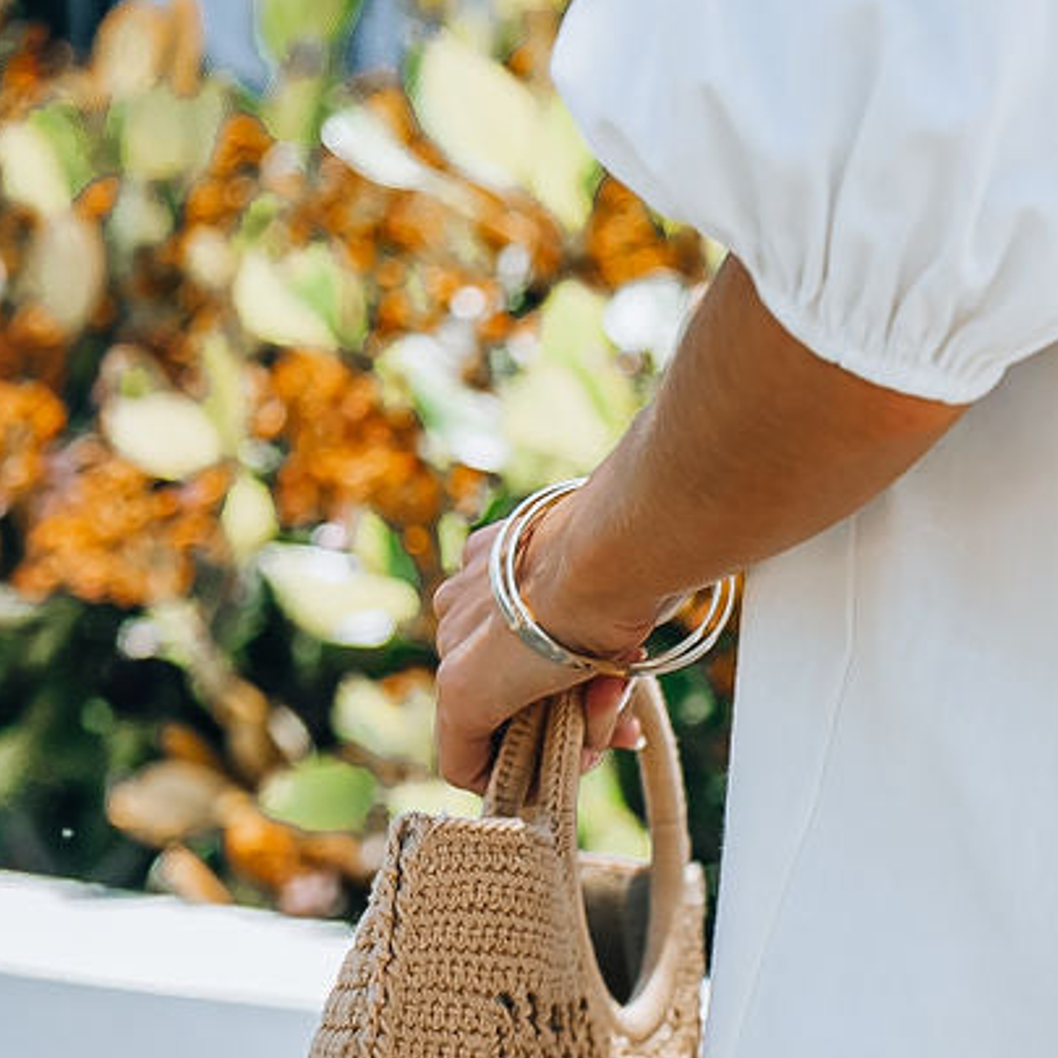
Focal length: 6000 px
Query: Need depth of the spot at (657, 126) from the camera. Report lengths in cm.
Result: 156.8
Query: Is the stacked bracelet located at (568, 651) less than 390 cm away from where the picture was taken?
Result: yes
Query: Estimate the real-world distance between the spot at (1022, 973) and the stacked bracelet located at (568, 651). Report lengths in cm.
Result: 22.6
